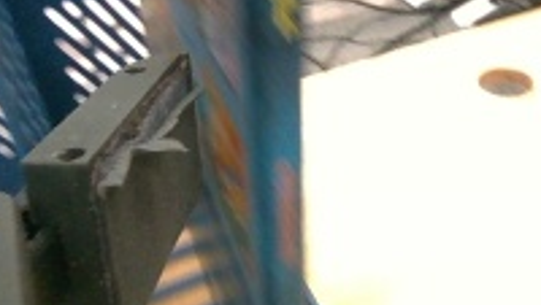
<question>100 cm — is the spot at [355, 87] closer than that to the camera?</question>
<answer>yes</answer>
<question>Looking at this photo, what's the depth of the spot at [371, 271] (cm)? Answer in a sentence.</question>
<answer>The spot at [371, 271] lies at roughly 34.5 cm from the camera.</answer>
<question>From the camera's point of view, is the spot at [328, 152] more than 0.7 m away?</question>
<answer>no</answer>
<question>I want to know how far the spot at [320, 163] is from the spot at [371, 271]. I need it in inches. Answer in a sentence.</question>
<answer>The Euclidean distance from the spot at [320, 163] to the spot at [371, 271] measures 4.0 in.</answer>
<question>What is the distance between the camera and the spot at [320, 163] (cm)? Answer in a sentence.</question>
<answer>In this image, the depth of the spot at [320, 163] is roughly 42.2 cm.</answer>
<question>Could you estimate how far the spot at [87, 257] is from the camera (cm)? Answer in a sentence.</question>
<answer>The spot at [87, 257] lies at roughly 7.8 cm from the camera.</answer>
